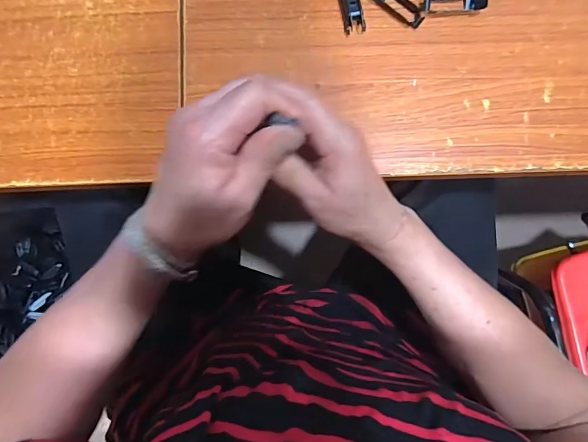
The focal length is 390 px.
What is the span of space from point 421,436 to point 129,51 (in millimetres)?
387

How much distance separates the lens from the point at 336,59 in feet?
1.176

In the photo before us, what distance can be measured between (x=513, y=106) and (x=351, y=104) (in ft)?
0.486

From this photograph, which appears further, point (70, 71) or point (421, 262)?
point (70, 71)

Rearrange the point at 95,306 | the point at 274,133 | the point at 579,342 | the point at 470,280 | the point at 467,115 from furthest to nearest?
the point at 579,342 → the point at 467,115 → the point at 470,280 → the point at 95,306 → the point at 274,133

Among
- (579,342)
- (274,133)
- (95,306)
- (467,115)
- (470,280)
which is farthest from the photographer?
(579,342)

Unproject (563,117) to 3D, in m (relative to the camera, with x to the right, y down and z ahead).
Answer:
(0.247, -0.095, 0.347)

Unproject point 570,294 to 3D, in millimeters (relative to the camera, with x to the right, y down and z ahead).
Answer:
(369, 97, 513)

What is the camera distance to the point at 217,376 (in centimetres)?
27.9

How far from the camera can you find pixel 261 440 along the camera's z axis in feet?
0.746

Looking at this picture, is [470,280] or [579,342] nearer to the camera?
[470,280]

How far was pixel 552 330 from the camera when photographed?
1.716ft

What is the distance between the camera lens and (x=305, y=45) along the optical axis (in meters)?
0.360

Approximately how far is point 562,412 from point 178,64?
42.1cm

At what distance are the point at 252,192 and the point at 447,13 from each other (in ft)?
0.885

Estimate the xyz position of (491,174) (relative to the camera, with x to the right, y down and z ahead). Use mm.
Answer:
(181, -43, 351)

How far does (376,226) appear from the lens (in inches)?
11.12

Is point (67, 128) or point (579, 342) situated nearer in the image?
point (67, 128)

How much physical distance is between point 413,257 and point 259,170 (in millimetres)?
136

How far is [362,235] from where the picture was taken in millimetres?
285

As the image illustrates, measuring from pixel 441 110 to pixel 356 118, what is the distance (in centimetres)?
7.9

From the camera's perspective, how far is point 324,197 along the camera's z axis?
0.886ft

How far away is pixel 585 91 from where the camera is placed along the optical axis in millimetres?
346
